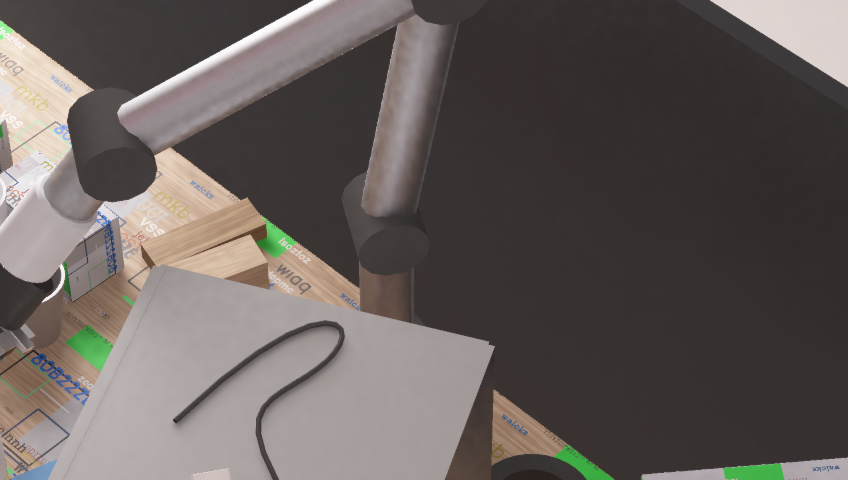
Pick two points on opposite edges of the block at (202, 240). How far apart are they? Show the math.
Real span: about 12.1 cm
Opposite edges: (147, 264), (260, 216)
Apparent span = sqrt((260 - 147)^2 + (264 - 216)^2) = 123 px
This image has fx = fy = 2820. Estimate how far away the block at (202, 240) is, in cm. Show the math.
Distance from the camera = focal length * real span / apparent span = 2820 * 12.1 / 123 = 277.4 cm
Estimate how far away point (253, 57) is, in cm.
229.7
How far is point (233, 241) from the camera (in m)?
2.694
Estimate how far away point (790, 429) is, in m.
2.588
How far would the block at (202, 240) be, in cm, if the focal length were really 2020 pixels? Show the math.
Distance from the camera = focal length * real span / apparent span = 2020 * 12.1 / 123 = 198.7 cm
